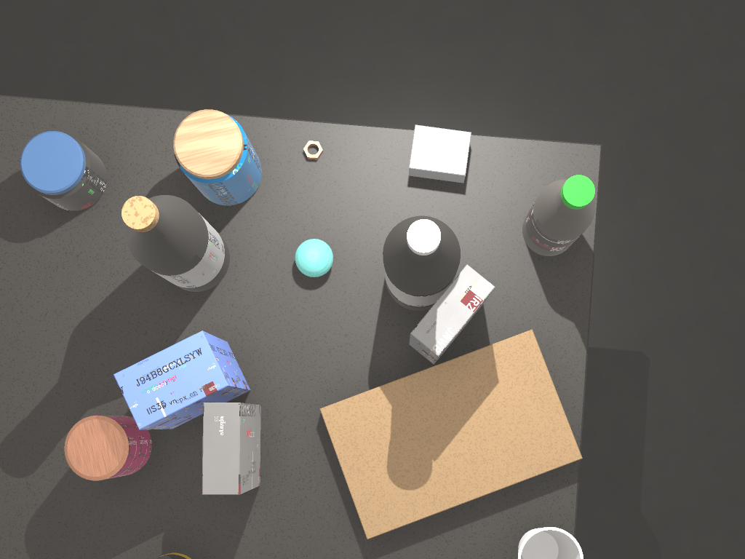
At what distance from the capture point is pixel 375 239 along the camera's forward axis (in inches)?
53.01

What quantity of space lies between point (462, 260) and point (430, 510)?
0.281m

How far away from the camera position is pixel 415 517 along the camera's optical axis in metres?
1.277

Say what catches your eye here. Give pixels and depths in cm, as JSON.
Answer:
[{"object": "can", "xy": [107, 447], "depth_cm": 120.5}, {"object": "bottle", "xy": [559, 215], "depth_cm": 117.0}]

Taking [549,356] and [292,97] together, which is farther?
[292,97]

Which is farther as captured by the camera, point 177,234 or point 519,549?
point 519,549

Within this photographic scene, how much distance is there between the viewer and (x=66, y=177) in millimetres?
1262

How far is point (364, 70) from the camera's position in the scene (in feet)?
7.282

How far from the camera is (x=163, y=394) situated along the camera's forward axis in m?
1.160

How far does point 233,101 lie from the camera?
2219 mm

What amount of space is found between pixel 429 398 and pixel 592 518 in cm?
93.3

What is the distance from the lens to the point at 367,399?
4.242 feet

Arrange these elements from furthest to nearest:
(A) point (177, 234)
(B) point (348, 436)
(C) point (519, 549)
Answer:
(B) point (348, 436)
(C) point (519, 549)
(A) point (177, 234)

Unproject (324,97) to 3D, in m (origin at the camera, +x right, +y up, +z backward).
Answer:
(-0.089, 0.339, -2.215)

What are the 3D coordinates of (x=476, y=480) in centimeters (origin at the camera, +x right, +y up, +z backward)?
(11.2, -21.7, -128.0)

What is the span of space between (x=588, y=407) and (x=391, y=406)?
0.925 m

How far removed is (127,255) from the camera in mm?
1351

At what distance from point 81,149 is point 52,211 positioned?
12.3 centimetres
